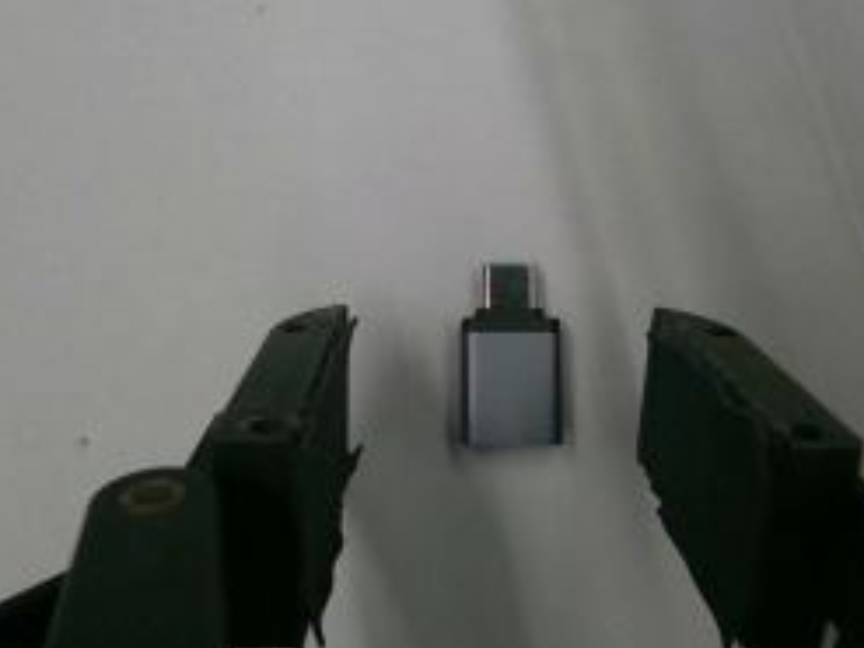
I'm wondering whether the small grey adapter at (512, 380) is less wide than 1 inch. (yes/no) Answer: Yes
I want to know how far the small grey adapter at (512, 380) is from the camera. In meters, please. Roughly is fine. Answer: It's about 0.11 meters away.
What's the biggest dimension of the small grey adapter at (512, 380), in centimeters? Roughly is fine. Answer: Roughly 3 centimeters at its longest.
